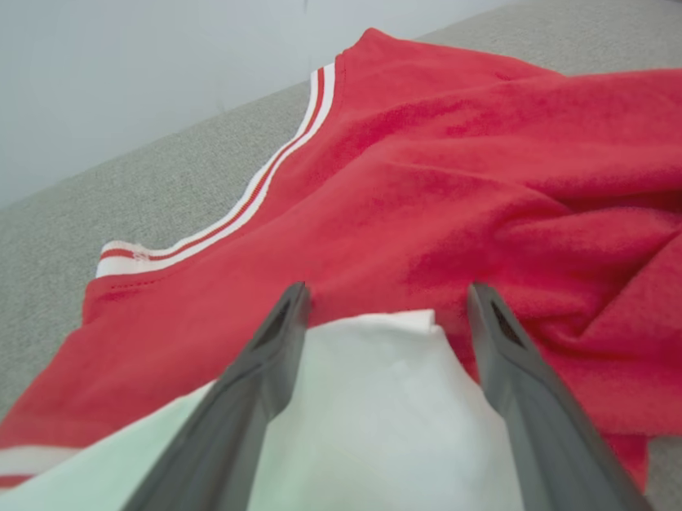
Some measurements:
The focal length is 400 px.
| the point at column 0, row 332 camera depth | 0.162 m. |
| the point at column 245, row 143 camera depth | 0.240 m. |
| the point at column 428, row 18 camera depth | 0.477 m. |
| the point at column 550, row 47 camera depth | 0.282 m. |
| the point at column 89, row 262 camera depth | 0.181 m. |
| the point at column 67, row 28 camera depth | 0.327 m. |
